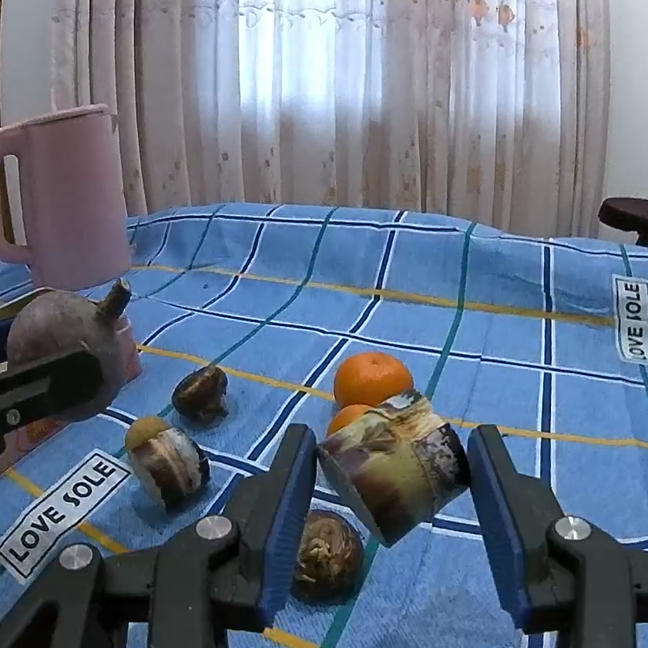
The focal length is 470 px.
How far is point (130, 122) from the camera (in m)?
0.94
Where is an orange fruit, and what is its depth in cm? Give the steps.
Pixel: (367, 377)
Endpoints: (335, 395), (401, 362)
Size in the image = √((401 - 335)² + (395 - 362)²) = 74 px
True size ≈ 4.3 cm
Depth = focal length · true size / size in the image = 470 · 4.3 / 74 = 27.3 cm
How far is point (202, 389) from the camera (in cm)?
26.0
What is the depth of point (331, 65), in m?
1.25
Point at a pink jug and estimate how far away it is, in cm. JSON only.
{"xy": [72, 196], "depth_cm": 44.4}
